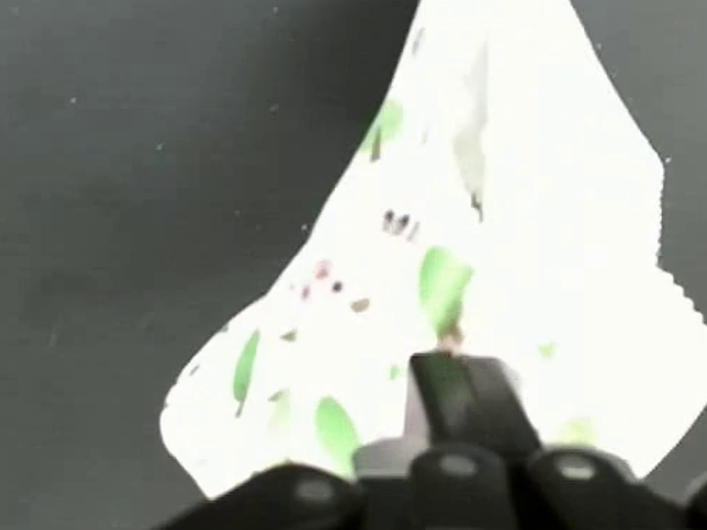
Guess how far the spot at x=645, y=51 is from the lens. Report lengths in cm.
about 33.5 centimetres
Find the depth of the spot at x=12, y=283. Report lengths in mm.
about 333 millimetres
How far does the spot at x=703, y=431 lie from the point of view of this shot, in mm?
about 392 millimetres
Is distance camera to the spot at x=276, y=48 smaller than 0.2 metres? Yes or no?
no
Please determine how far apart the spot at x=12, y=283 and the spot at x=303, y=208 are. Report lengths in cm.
about 9.9 centimetres
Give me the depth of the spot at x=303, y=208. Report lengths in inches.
about 13.3 inches
